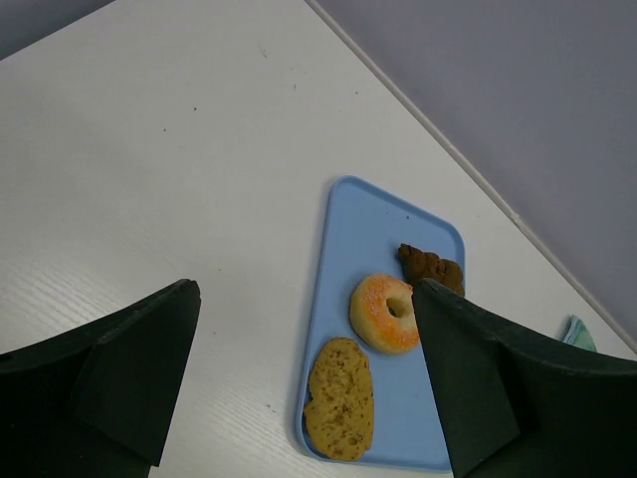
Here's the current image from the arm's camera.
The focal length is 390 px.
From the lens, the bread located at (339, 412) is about 34.6 cm away.
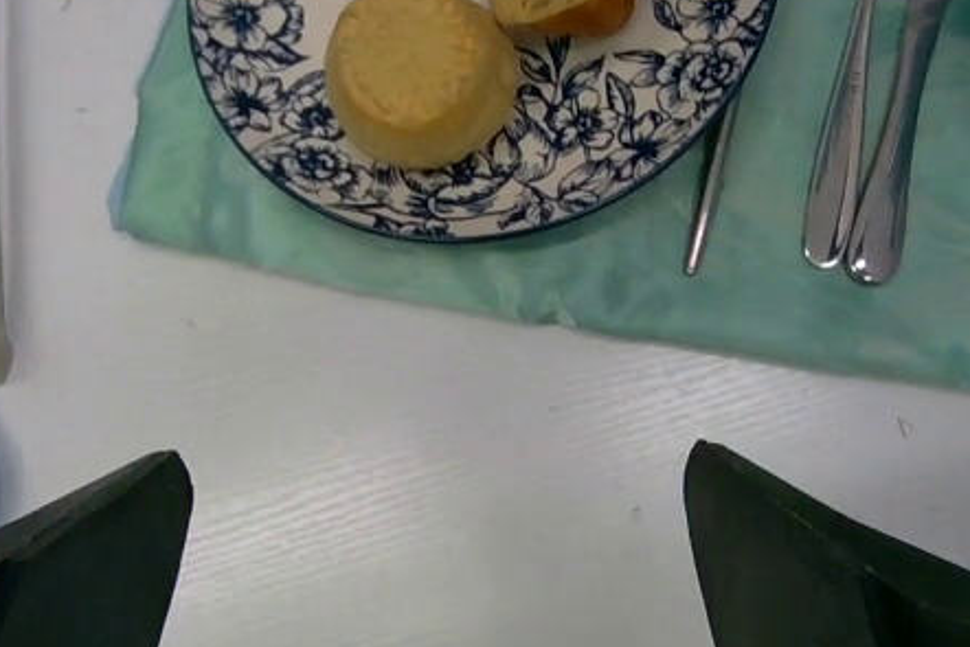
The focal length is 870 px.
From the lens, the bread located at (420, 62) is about 27.8 cm away.
